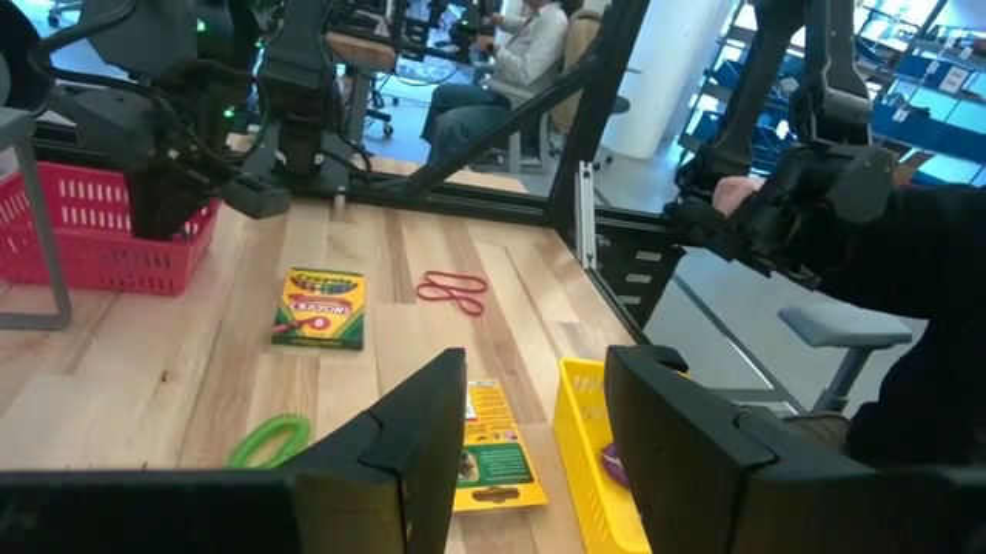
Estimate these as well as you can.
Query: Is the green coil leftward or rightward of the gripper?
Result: Left.
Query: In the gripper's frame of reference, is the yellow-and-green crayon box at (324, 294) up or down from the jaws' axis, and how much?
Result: Down: 109 mm.
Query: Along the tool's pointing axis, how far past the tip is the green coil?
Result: 185 mm.
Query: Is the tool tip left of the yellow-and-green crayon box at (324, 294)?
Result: No.
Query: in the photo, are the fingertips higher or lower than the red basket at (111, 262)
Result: Lower.
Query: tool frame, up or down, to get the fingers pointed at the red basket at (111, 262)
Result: Down.
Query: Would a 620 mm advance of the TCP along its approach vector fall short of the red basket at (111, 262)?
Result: No.
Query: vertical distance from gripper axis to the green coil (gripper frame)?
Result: Down: 149 mm.
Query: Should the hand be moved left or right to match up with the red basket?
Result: Left.
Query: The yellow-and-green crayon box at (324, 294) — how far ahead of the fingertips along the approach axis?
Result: 321 mm.
